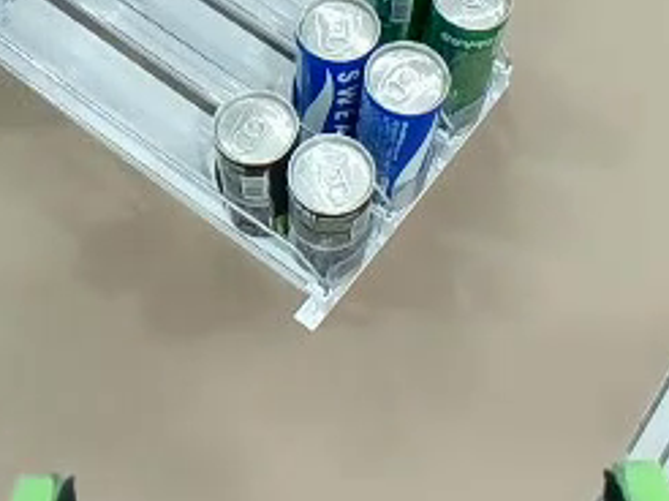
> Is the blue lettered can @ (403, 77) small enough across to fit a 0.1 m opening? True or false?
true
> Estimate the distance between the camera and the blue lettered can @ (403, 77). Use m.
It's 0.584 m away.
